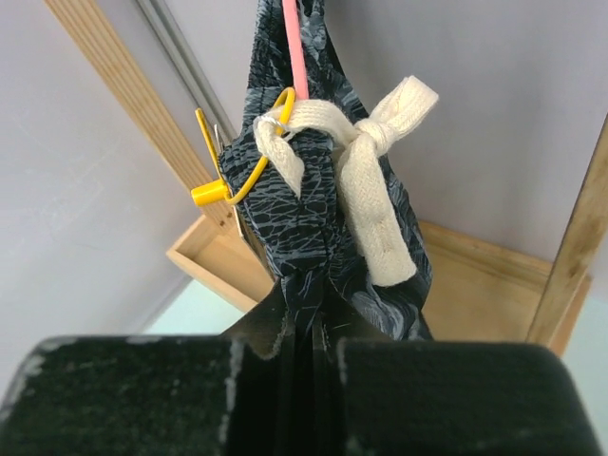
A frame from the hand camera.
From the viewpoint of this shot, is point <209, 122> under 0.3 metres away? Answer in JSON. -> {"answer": false}
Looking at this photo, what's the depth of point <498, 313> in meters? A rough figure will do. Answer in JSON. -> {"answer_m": 0.46}
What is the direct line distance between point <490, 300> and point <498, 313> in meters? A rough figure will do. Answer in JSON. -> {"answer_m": 0.02}
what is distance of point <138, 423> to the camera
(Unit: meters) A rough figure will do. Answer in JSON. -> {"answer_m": 0.03}
